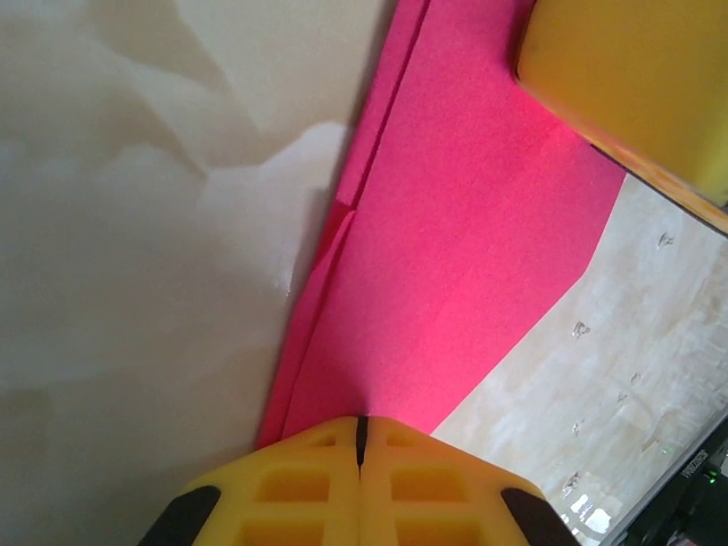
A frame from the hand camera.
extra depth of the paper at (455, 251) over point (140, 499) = 23 millimeters.
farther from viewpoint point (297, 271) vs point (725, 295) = Point (725, 295).
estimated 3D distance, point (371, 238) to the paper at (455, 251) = 23 millimeters.
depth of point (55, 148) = 48 millimeters.
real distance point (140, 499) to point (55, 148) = 53 millimeters.
